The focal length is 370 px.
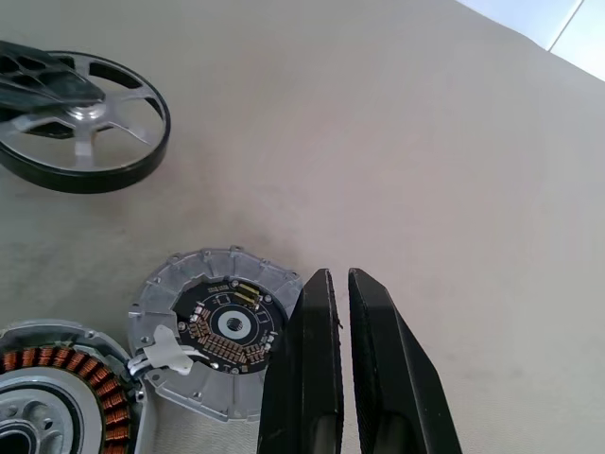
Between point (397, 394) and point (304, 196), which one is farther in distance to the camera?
point (304, 196)

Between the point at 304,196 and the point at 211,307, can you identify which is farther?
the point at 304,196

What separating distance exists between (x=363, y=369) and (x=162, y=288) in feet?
0.419

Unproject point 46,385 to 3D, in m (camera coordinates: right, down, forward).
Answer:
(-0.097, 0.062, 0.143)

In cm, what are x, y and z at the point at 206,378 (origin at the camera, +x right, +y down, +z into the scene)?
(-3.8, 6.3, 15.3)

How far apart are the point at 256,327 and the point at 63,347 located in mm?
83

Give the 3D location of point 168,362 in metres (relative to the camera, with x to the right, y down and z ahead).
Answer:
(-0.052, 0.055, 0.149)

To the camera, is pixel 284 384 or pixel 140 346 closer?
pixel 284 384

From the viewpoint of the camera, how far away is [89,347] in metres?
0.157

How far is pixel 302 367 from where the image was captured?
0.066m

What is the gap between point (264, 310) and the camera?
19.3cm

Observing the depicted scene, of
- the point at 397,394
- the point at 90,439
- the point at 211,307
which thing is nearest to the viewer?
the point at 397,394

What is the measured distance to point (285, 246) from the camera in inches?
8.96

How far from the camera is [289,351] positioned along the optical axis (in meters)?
0.071

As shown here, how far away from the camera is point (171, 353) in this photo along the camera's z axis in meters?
0.153

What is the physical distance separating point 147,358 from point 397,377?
0.381ft

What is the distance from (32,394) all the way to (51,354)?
16 mm

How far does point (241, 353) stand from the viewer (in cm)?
17.0

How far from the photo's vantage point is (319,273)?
10.0cm

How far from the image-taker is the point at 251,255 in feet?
0.678

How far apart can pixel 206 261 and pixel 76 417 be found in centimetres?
8.5

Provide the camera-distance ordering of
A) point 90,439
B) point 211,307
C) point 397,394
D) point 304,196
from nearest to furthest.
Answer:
point 397,394 < point 90,439 < point 211,307 < point 304,196
